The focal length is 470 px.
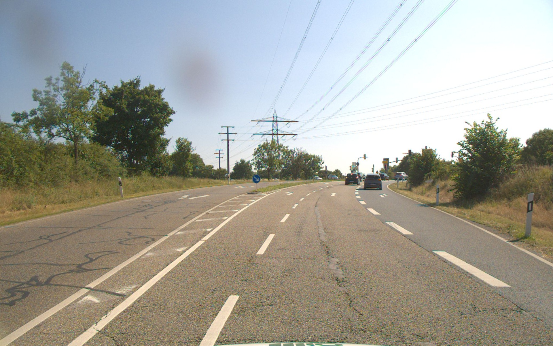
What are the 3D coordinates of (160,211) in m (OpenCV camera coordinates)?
(-4.63, 1.52, 17.81)

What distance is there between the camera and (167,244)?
989cm

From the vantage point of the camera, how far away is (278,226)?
13.3 meters

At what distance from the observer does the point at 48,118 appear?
26.5m

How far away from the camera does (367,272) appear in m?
7.19

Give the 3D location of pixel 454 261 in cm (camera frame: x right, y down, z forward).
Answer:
(311, 155, 831)

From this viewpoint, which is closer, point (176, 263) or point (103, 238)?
point (176, 263)

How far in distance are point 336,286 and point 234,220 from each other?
348 inches

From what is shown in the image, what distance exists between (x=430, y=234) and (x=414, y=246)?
7.19 feet

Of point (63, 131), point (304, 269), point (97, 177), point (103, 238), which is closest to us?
point (304, 269)

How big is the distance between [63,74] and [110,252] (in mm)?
20270

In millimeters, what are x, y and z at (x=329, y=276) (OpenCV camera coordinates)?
(713, 1496, 6905)

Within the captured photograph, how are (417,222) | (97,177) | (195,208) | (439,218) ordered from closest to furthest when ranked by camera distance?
(417,222)
(439,218)
(195,208)
(97,177)

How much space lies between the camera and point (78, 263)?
7.81 metres

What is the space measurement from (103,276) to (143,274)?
559 millimetres

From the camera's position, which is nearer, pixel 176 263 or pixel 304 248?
pixel 176 263

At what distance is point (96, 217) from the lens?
1560cm

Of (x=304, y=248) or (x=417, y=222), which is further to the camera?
(x=417, y=222)

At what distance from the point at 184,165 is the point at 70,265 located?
147 ft

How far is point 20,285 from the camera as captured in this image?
6.27m

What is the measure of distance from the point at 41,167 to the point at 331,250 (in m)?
19.9

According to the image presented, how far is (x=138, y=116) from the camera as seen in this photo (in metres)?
41.3

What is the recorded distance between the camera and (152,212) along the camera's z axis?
1750cm
